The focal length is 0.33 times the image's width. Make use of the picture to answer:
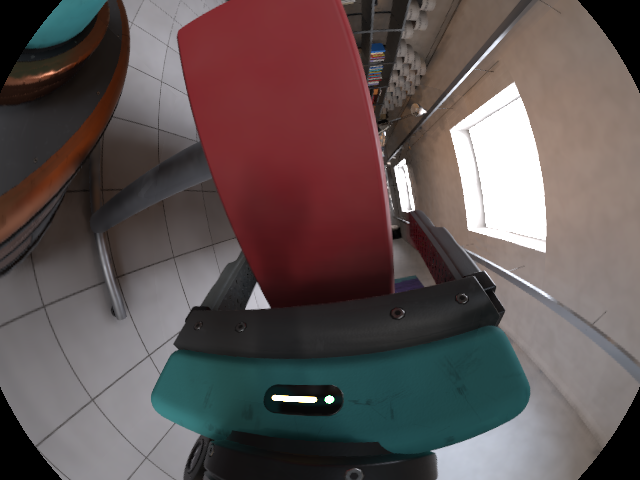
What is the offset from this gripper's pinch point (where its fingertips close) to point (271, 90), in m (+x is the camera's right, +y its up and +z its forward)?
(-0.027, 0.051, -0.091)

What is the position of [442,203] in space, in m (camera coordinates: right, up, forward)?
(3.424, 1.020, 5.197)

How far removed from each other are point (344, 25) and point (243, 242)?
101 millimetres

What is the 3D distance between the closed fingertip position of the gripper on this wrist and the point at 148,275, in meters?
0.810

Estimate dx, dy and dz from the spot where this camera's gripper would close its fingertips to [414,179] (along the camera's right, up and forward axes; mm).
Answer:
(3583, 2297, 7149)

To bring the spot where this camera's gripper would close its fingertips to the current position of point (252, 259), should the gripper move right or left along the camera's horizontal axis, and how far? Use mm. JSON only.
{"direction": "left", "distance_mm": 42}

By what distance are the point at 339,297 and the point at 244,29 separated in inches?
5.08

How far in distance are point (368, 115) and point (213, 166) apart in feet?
0.210

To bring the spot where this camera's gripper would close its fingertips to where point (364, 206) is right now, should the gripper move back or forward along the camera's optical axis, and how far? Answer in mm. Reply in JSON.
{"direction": "back", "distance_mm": 71}

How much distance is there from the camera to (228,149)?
0.240 feet

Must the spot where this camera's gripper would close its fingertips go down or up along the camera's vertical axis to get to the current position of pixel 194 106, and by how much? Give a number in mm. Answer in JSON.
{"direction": "up", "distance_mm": 52}

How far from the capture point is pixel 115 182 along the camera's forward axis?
484 mm

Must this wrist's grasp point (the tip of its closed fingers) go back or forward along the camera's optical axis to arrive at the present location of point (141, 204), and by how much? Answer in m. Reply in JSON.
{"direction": "forward", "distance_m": 0.166}

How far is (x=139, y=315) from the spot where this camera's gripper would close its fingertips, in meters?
0.794

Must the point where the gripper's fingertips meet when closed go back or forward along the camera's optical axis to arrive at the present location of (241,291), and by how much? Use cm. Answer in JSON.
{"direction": "back", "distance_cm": 3.2}

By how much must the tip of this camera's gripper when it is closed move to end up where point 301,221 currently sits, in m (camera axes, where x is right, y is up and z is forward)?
(-0.017, 0.005, -0.066)

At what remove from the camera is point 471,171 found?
12.325ft

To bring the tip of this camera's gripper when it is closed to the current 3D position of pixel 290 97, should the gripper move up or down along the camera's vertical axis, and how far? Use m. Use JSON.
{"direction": "up", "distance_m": 0.048}

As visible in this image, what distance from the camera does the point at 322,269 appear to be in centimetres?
9.8

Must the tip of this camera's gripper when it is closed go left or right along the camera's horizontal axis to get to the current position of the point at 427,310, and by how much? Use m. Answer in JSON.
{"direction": "right", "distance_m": 0.021}
